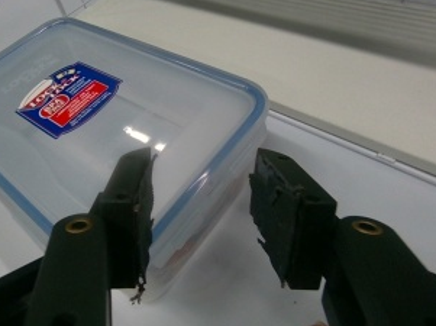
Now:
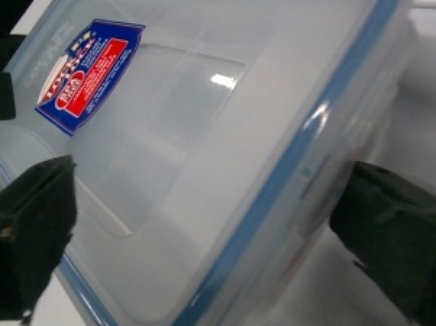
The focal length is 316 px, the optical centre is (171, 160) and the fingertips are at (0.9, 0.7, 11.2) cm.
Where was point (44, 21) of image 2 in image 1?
[21, 44]
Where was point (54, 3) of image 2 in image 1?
[33, 34]
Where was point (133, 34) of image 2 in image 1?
[113, 83]
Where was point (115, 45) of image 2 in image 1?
[97, 86]
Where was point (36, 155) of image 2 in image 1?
[16, 147]
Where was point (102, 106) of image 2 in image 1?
[84, 124]
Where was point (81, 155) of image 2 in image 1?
[64, 154]
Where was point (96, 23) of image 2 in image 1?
[80, 65]
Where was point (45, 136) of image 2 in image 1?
[26, 135]
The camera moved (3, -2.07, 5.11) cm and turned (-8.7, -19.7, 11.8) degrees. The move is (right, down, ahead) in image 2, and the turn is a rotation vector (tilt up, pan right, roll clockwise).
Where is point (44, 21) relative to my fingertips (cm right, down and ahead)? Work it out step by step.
Match in image 1: (21, 44)
Lens distortion: small
Without the rotation = (21, 44) rotated by (8.7, 19.7, -11.8) degrees = (111, 24)
Disparity in x = 111 - 44 = 67 px
Pixels from centre = 111 - 171 = -60 px
Depth = (focal length * move right - pixels from centre * move ahead) / disparity = (316 * 3 - (-60) * 5.11) / 67 = (948 - (-306.6)) / 67 = 1254.6 / 67 = 18.7 cm
Right of the camera: about -7.7 cm
Down from the camera: about -8.4 cm
Offset = (right, down, depth) - fingertips = (-7.7, -8.4, 18.7) - (0.9, 0.7, 11.2) = (-8.6, -9.1, 7.5) cm
Between the fingers? no
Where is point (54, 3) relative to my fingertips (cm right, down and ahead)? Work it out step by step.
Match in image 1: (33, 34)
Lens distortion: small
Without the rotation = (33, 34) rotated by (8.7, 19.7, -11.8) degrees = (118, 10)
Disparity in x = 118 - 54 = 64 px
Pixels from centre = 118 - 171 = -53 px
Depth = (focal length * move right - pixels from centre * move ahead) / disparity = (316 * 3 - (-53) * 5.11) / 64 = (948 - (-270.83)) / 64 = 1218.83 / 64 = 19.0 cm
Right of the camera: about -7.2 cm
Down from the camera: about -9.5 cm
Offset = (right, down, depth) - fingertips = (-7.2, -9.5, 19.0) - (0.9, 0.7, 11.2) = (-8.1, -10.2, 7.8) cm
Between the fingers? no
